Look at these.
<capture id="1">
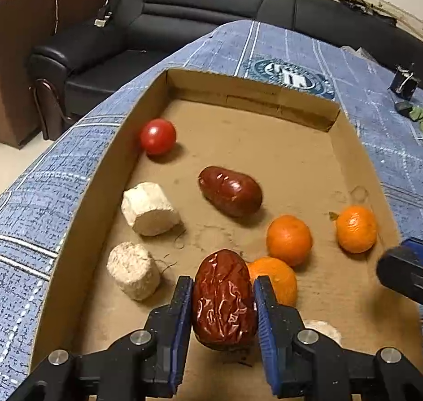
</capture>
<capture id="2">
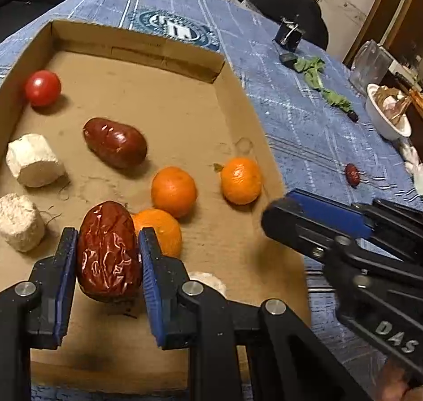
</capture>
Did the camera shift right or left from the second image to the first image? Left.
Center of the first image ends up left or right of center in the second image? Left.
